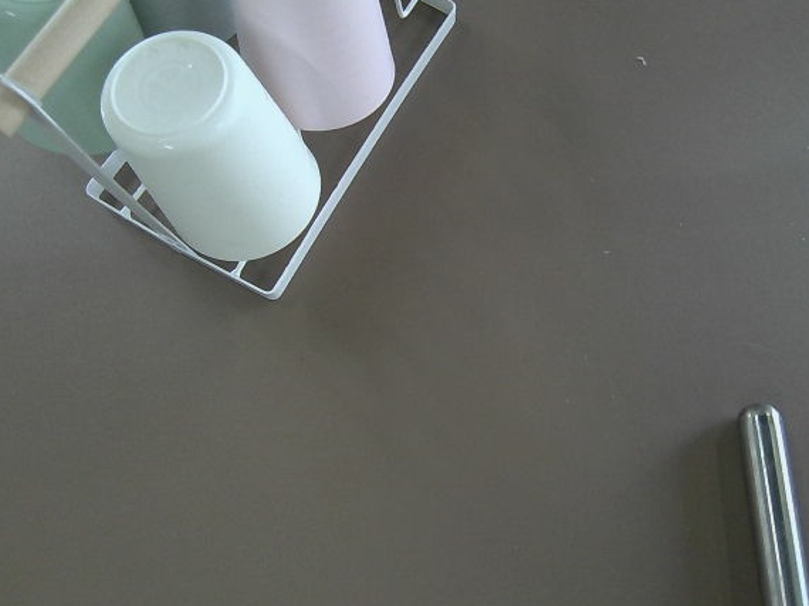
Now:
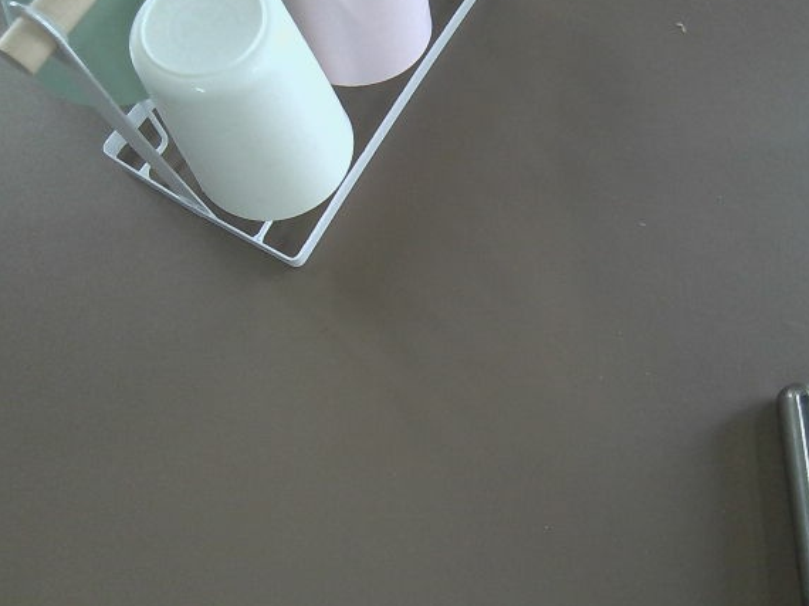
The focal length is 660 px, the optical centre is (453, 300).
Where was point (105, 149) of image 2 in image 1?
[88, 191]
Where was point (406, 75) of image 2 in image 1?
[372, 118]
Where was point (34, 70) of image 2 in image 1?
[10, 133]
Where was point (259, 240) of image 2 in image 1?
[236, 275]
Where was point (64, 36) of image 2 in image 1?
[38, 101]
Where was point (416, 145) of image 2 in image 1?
[387, 180]
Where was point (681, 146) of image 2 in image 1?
[643, 176]
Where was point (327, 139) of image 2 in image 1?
[291, 186]
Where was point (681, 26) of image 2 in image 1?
[642, 59]
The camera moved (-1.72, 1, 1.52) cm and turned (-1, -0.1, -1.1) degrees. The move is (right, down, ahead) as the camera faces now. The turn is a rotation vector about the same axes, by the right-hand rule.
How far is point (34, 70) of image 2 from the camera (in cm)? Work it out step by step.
Match in image 1: (10, 133)
Lens distortion: small
With the camera's turn undone = (10, 133) rotated by (1, 0.1, 1.1) degrees = (13, 112)
Shift in y = 112 - 70 = 42 px
Pixels from centre = 112 - 300 = -188 px
Depth = (focal length · move down - pixels from centre · move ahead) / shift = (660 · 1 - (-188) · 1.52) / 42 = (660 - (-285.76)) / 42 = 945.76 / 42 = 22.5 cm
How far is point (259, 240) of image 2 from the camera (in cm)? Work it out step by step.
Match in image 1: (236, 275)
Lens distortion: small
With the camera's turn undone = (236, 275) rotated by (1, 0.1, 1.1) degrees = (238, 259)
Shift in x = 238 - 259 = -21 px
Pixels from centre = 238 - 453 = -215 px
Depth = (focal length · move right - pixels from centre · move ahead) / shift = (660 · (-1.72) - (-215) · 1.52) / (-21) = (-1135.2 - (-326.8)) / (-21) = -808.4 / (-21) = 38.5 cm
